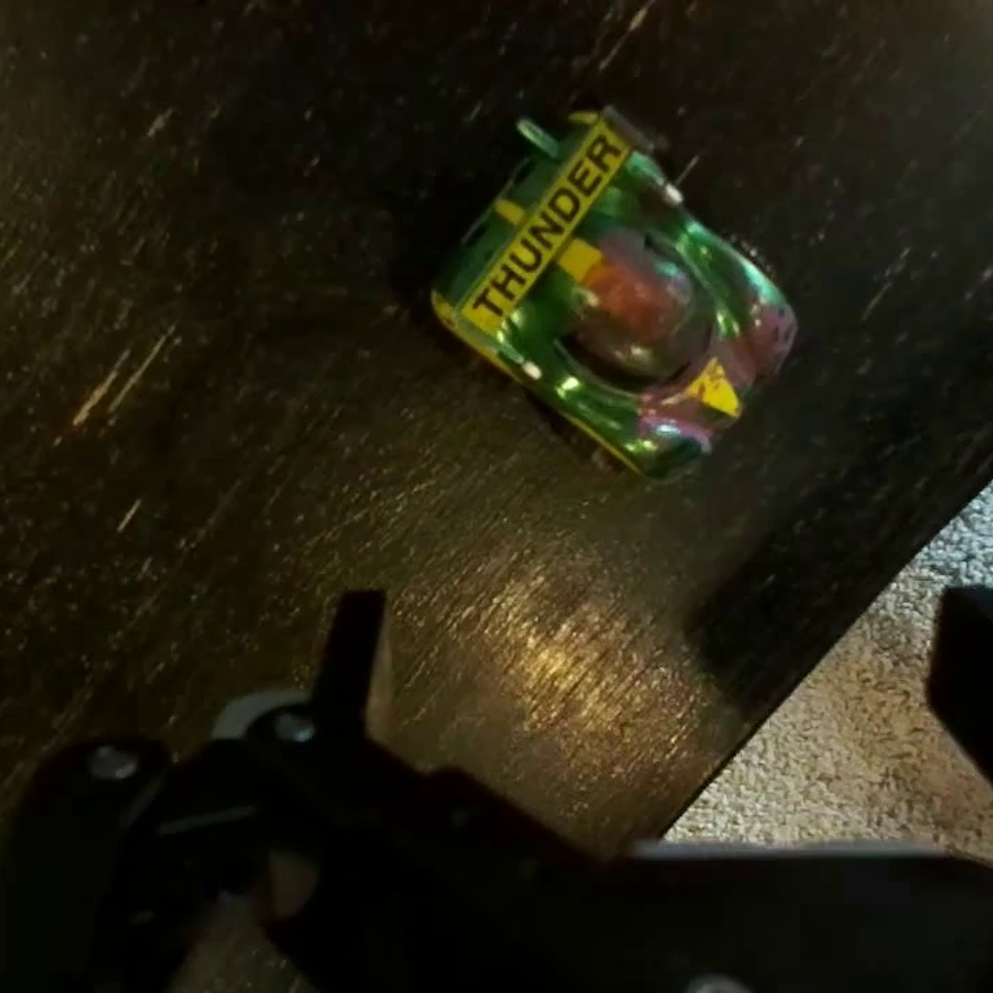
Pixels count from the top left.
real length of the toy car at (595, 291)? [centimetres] 7.1
Estimate the camera's range to the toy car at (595, 291). [centimetres] 20.3
i wonder if the toy car at (595, 291) is wider than 10cm
Write 1 for yes and 0 for no. 0
